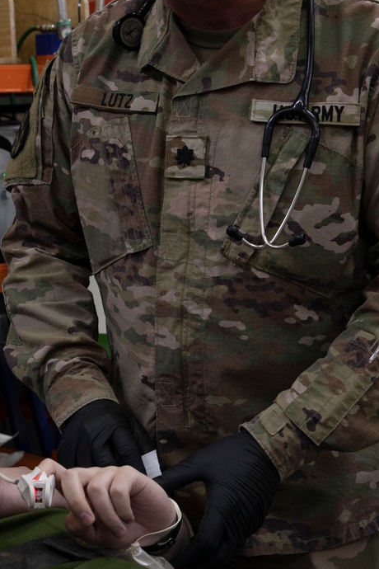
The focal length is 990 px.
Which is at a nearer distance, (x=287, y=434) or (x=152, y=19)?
(x=287, y=434)

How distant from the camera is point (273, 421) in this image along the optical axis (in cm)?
139

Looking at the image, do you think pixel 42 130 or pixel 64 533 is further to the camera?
pixel 42 130

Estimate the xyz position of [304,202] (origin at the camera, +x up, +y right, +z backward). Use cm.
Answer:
(12, 17, -148)

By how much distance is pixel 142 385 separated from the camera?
1.59m

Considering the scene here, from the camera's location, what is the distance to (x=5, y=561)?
1269 mm

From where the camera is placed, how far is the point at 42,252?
5.62ft

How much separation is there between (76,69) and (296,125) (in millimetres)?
411

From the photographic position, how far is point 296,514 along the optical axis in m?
1.54

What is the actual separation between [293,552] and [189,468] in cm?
28

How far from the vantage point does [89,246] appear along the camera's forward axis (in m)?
1.65

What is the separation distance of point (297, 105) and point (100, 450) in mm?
585

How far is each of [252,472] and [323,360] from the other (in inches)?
7.6

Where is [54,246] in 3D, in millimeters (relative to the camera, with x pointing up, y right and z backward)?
(66, -235, -1729)

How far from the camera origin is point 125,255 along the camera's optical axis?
159 centimetres

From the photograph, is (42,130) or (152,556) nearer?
(152,556)

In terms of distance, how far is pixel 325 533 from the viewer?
1532mm

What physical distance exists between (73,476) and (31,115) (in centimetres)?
69

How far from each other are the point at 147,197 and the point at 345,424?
47 cm

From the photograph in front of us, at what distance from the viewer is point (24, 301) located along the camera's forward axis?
1684mm

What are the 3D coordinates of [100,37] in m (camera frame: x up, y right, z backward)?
(0.42, -0.15, -1.67)
